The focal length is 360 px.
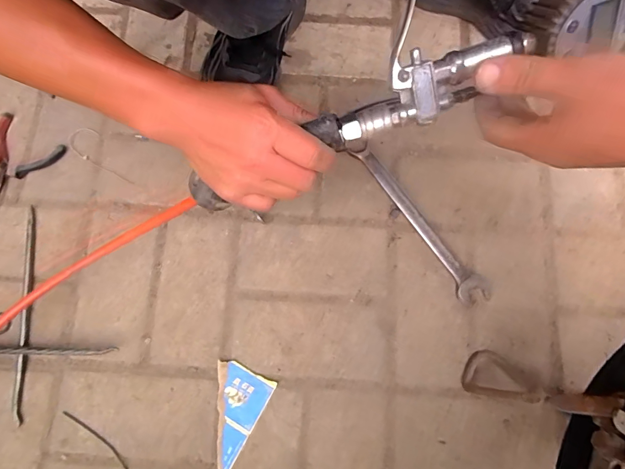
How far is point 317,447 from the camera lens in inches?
16.84

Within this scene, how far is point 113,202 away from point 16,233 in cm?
12.7

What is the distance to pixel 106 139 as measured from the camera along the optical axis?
49.6cm

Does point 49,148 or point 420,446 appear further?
point 49,148

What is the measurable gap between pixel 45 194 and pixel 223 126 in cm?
36.9

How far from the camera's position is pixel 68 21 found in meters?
0.246

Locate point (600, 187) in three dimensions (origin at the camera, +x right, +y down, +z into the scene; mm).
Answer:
(383, -63, 484)

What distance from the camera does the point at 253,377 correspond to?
0.440m

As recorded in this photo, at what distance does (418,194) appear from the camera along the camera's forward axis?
0.484m

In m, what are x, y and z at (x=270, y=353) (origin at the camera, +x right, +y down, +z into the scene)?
(-0.051, 0.144, 0.447)

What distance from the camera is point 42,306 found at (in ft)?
1.483

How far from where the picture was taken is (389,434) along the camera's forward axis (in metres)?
0.432

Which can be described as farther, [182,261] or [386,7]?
[386,7]

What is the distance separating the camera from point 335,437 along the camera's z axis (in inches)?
16.95

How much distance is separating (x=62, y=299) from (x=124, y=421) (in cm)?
16.8

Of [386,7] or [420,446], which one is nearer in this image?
[420,446]

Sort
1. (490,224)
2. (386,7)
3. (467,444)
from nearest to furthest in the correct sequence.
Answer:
(467,444), (490,224), (386,7)

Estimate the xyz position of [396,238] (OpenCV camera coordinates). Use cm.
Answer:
(10.9, 0.5, 47.3)

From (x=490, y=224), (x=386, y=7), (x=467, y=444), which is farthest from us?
(x=386, y=7)

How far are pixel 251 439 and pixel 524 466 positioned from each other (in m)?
0.313

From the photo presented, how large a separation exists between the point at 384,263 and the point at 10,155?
20.42 inches

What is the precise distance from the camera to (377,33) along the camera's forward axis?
52.3 cm

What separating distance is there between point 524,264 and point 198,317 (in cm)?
41.8
